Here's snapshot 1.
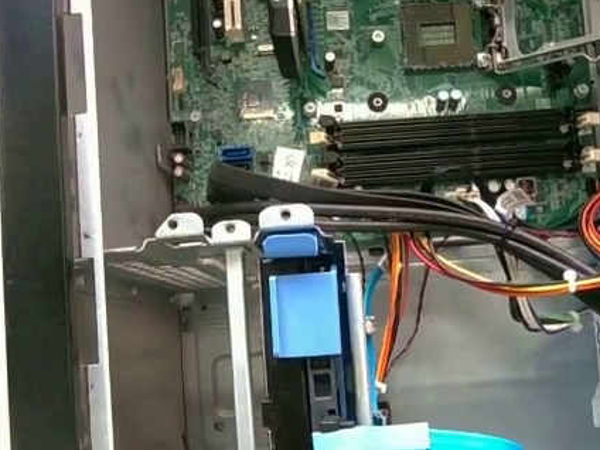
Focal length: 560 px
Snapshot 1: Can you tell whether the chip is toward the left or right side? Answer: Right.
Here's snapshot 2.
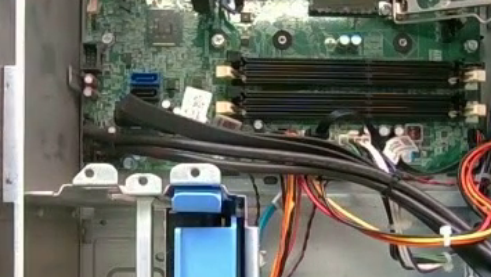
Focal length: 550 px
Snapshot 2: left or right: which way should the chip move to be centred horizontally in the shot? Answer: Right.
